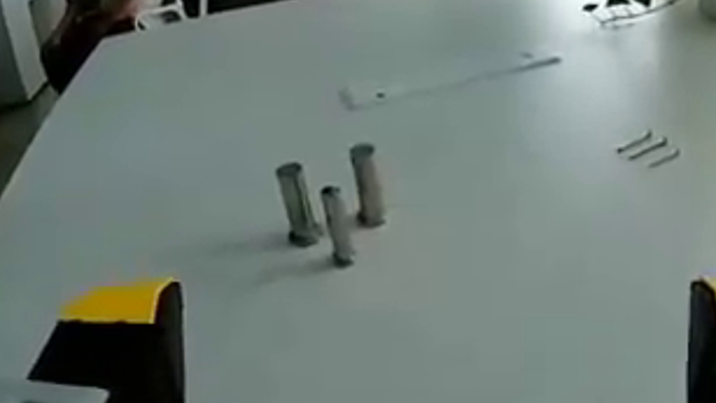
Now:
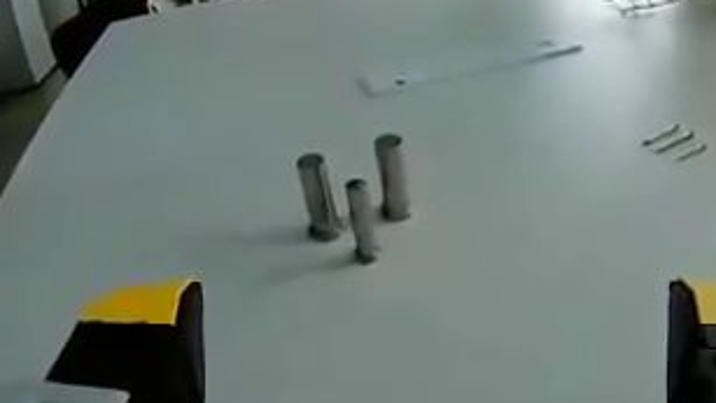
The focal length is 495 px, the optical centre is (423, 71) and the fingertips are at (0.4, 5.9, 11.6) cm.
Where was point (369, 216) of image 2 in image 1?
[345, 222]
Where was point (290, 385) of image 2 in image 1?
[270, 384]
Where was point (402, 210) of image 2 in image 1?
[377, 217]
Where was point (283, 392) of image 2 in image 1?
[263, 391]
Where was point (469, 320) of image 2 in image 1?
[443, 321]
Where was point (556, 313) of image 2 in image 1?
[530, 315]
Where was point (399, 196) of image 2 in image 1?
[375, 203]
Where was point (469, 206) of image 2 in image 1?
[445, 212]
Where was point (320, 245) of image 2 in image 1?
[300, 250]
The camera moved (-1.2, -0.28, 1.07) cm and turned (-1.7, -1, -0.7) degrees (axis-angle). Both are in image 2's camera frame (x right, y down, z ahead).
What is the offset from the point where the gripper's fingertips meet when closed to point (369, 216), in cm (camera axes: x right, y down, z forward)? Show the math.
Match in image 1: (345, 222)
Lens distortion: too large to triangulate
Estimated depth ≈ 31.4 cm
Right of the camera ≈ -3.6 cm
Down from the camera ≈ 9.5 cm
From the fingertips = (right, down, depth) − fingertips = (-3.6, 9.5, 31.4) − (0.4, 5.9, 11.6) = (-4.0, 3.6, 19.8) cm
If I closed now, would that point be between the fingertips? no
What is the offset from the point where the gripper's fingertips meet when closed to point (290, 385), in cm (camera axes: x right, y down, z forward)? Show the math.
Match in image 1: (270, 384)
Lens distortion: too large to triangulate
Estimated depth ≈ 22.7 cm
Right of the camera ≈ -7.4 cm
Down from the camera ≈ 17.4 cm
From the fingertips = (right, down, depth) − fingertips = (-7.4, 17.4, 22.7) − (0.4, 5.9, 11.6) = (-7.8, 11.5, 11.1) cm
If I closed now, would that point be between the fingertips? no
